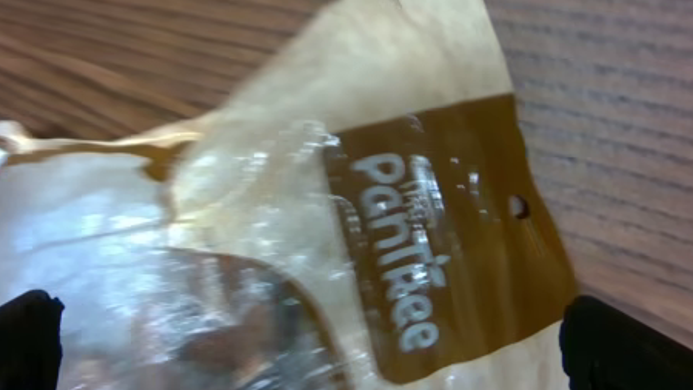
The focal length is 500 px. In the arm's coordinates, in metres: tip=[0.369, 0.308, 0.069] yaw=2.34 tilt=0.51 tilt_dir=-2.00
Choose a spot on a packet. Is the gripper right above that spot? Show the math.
Packet: at (294, 252)
Spot straight below the gripper: (362, 259)
Error right in the image ≈ -0.020 m
Error up in the image ≈ 0.003 m
Image right, in the arm's axes = (cos(yaw), sin(yaw)) = (cos(2.34), sin(2.34)) = (-0.696, 0.718)
Image up, in the arm's axes = (-sin(yaw), cos(yaw)) = (-0.718, -0.696)
Move = error right * image right + error up * image up = -0.020 * (-0.696, 0.718) + 0.003 * (-0.718, -0.696) = (0.012, -0.016) m
Goal = tip + move = (0.369, 0.308) + (0.012, -0.016) = (0.381, 0.292) m
Distance to move = sqrt(0.012^2 + (-0.016)^2) = 0.02000 m
Lined up (within 0.02 m)? 0.02000 >= 0.02, so no
